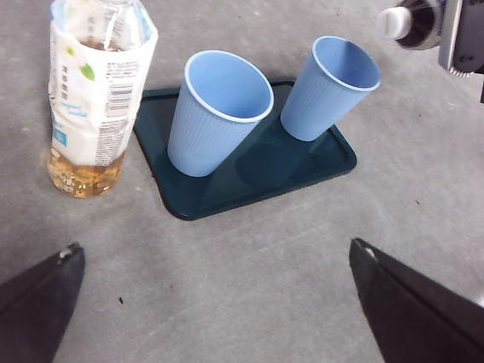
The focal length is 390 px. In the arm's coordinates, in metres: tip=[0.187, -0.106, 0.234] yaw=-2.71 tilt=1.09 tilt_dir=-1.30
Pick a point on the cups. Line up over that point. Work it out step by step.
Cups: at (216, 112)
Going straight down, the gripper lands: below the image
Offset right in the image ≈ 0.026 m
Offset up in the image ≈ 0.172 m
Image right, in the arm's axes = (cos(yaw), sin(yaw)) = (cos(-2.71), sin(-2.71)) = (-0.908, -0.418)
Image up, in the arm's axes = (-sin(yaw), cos(yaw)) = (0.418, -0.908)
Move = offset right × image right + offset up × image up = 0.026 × (-0.908, -0.418) + 0.172 × (0.418, -0.908) = (0.048, -0.167) m
Target = tip + move = (0.187, -0.106) + (0.048, -0.167) = (0.235, -0.273) m
Distance to move = √(0.048² + (-0.167)²) = 0.174 m
Lined up already (within 0.02 m)? 0.174 ≥ 0.02, so no
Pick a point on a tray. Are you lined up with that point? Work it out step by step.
Tray: at (253, 171)
Going straight down, the gripper lands: below the image
Offset right in the image ≈ 0.105 m
Offset up in the image ≈ 0.214 m
Image right, in the arm's axes = (cos(yaw), sin(yaw)) = (cos(-2.71), sin(-2.71)) = (-0.908, -0.418)
Image up, in the arm's axes = (-sin(yaw), cos(yaw)) = (0.418, -0.908)
Move = offset right × image right + offset up × image up = 0.105 × (-0.908, -0.418) + 0.214 × (0.418, -0.908) = (-0.006, -0.238) m
Target = tip + move = (0.187, -0.106) + (-0.006, -0.238) = (0.181, -0.344) m
Distance to move = √((-0.006)² + (-0.238)²) = 0.238 m
Lined up (within 0.02 m)? 0.238 ≥ 0.02, so no
